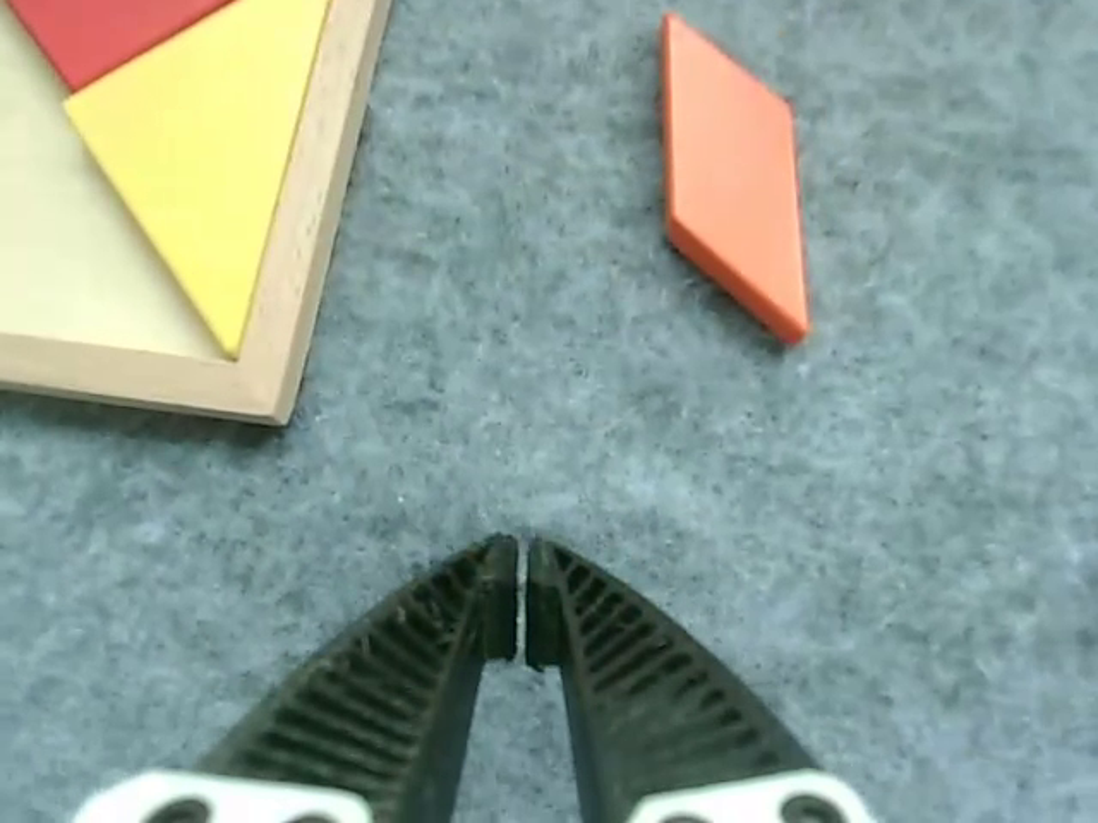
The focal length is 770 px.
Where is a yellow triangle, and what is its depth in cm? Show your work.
Pixel: (189, 127)
Opposite edges: (75, 126), (281, 179)
Apparent span = √((281 − 75)² + (179 − 126)²) = 213 px
Physical span ≈ 4.4 cm
Depth = focal length × physical span ÷ apparent span = 770 × 4.4 ÷ 213 = 15.9 cm
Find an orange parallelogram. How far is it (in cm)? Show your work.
Pixel: (729, 141)
Opposite edges: (666, 184), (796, 174)
Apparent span = √((796 − 666)² + (184 − 174)²) = 130 px
Physical span ≈ 2.6 cm
Depth = focal length × physical span ÷ apparent span = 770 × 2.6 ÷ 130 = 15.4 cm
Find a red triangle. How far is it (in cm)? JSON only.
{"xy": [86, 35], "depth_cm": 16.2}
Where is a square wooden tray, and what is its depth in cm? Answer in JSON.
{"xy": [100, 326], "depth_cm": 15.4}
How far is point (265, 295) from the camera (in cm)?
14.8
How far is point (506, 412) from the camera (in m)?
0.15
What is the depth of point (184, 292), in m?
0.15
